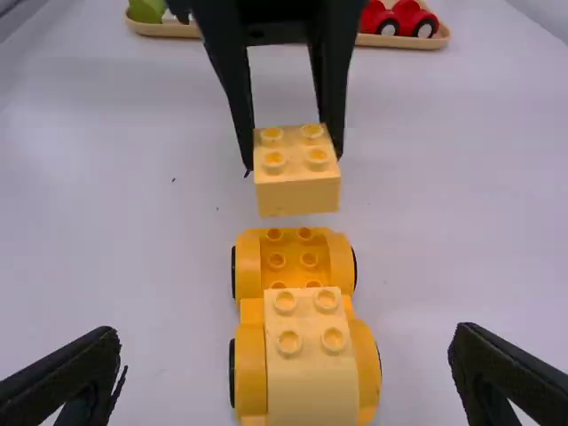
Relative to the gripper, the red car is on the right.
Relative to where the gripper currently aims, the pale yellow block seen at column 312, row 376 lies 0.009 m right and 0.030 m down.
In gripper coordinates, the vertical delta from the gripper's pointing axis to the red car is 0.104 m up.
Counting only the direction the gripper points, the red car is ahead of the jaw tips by 0.385 m.
